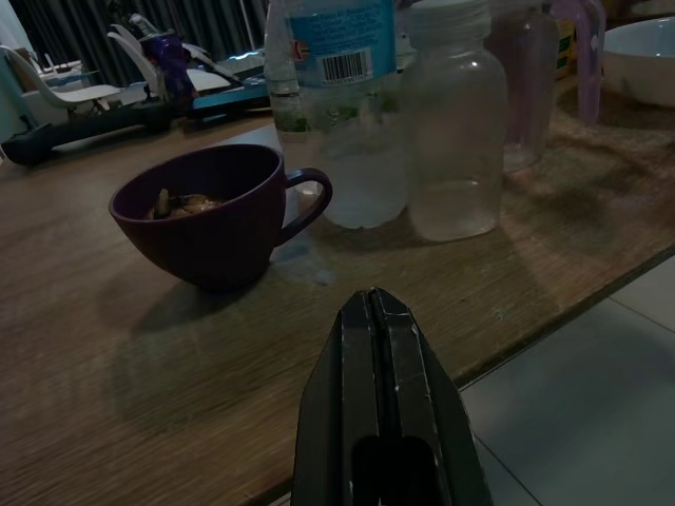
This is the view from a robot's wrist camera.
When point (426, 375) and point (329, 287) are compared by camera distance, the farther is point (329, 287).
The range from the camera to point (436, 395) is 7.1 cm.
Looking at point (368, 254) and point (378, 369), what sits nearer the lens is point (378, 369).
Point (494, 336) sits 13.7 cm from the camera.
